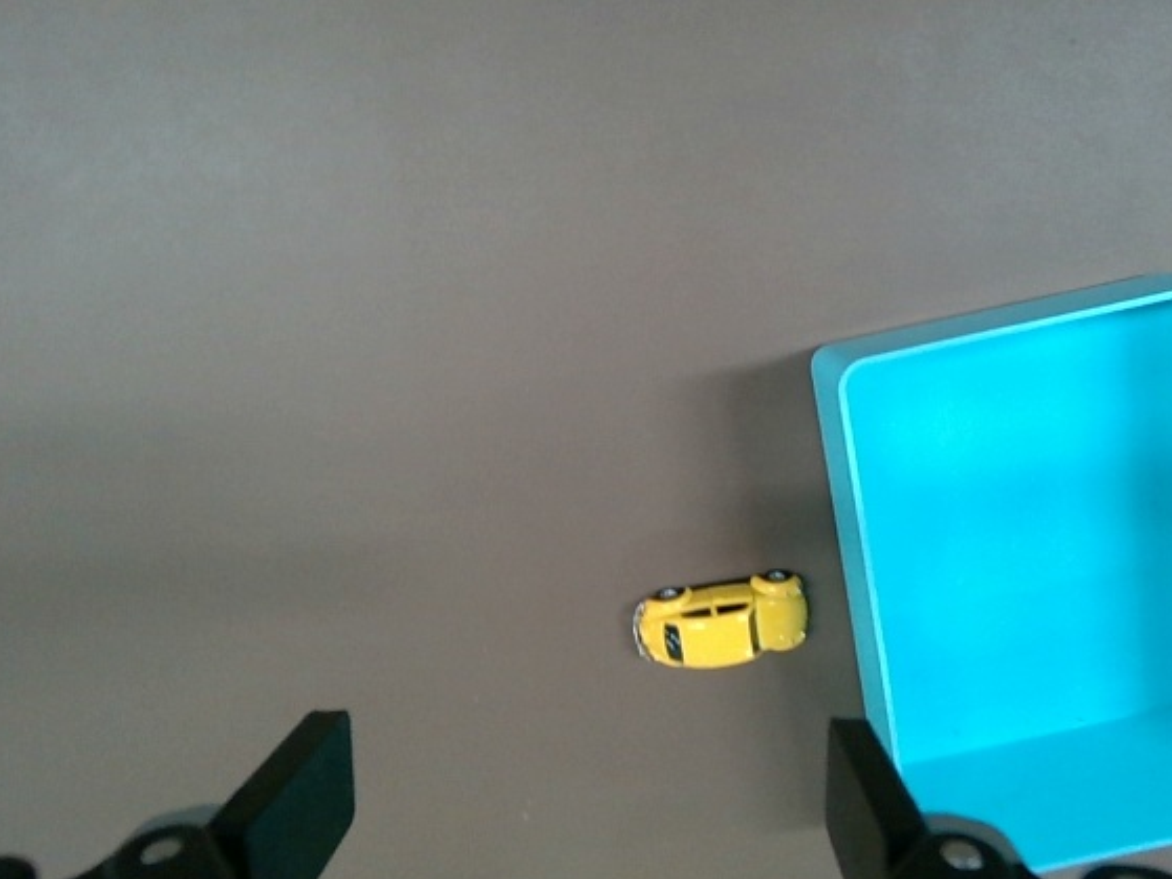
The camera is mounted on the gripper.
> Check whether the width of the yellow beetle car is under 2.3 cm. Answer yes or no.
No
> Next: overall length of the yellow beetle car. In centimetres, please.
~10.8 cm
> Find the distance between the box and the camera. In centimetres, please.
~51.3 cm
